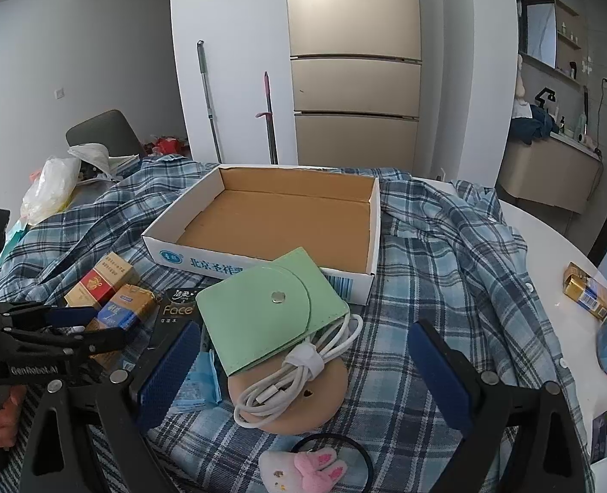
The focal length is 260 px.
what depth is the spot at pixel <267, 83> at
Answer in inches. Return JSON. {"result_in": 43.4}
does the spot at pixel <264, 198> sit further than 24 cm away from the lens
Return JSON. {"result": true}
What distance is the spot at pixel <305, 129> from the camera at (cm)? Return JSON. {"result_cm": 105.1}
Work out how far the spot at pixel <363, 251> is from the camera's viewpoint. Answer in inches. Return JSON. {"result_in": 11.0}
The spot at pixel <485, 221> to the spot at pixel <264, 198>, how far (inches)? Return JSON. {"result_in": 11.7}
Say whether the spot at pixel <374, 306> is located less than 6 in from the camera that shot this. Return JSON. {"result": false}
